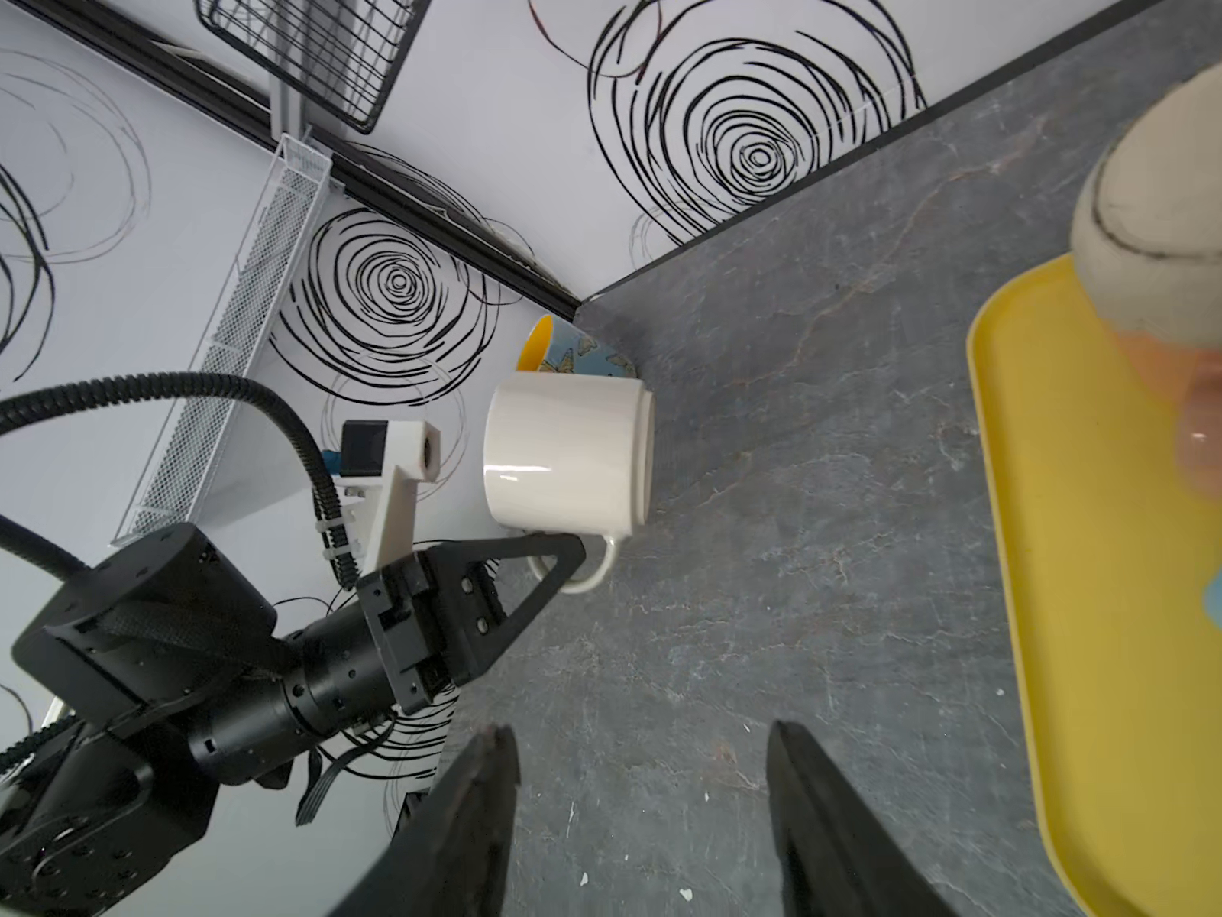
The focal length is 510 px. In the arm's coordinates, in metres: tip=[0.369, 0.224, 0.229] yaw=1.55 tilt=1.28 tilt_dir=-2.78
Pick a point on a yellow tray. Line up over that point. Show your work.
Yellow tray: pixel (1209, 746)
Going straight down, the gripper lands at: (1040, 797)
Gap right in the image ≈ 0.054 m
Gap up in the image ≈ 0.011 m
Image right, in the arm's axes = (cos(yaw), sin(yaw)) = (cos(1.55), sin(1.55)) = (0.021, 1.000)
Image up, in the arm's axes = (-sin(yaw), cos(yaw)) = (-1.000, 0.021)
Move = gap right × image right + gap up × image up = 0.054 × (0.021, 1.000) + 0.011 × (-1.000, 0.021) = (-0.010, 0.054) m
Goal = tip + move = (0.369, 0.224) + (-0.010, 0.054) = (0.359, 0.278) m
Distance to move = √((-0.010)² + 0.054²) = 0.055 m
Lined up before moving (within 0.02 m)? 0.055 ≥ 0.02, so no
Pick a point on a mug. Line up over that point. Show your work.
Mug: pixel (567, 428)
Going straight down, the gripper lands at: (1040, 797)
Gap right in the image ≈ -0.094 m
Gap up in the image ≈ 0.146 m
Image right, in the arm's axes = (cos(yaw), sin(yaw)) = (cos(1.55), sin(1.55)) = (0.021, 1.000)
Image up, in the arm's axes = (-sin(yaw), cos(yaw)) = (-1.000, 0.021)
Move = gap right × image right + gap up × image up = -0.094 × (0.021, 1.000) + 0.146 × (-1.000, 0.021) = (-0.148, -0.091) m
Goal = tip + move = (0.369, 0.224) + (-0.148, -0.091) = (0.221, 0.133) m
Distance to move = √((-0.148)² + (-0.091)²) = 0.174 m
Lined up before moving (within 0.02 m)? 0.174 ≥ 0.02, so no
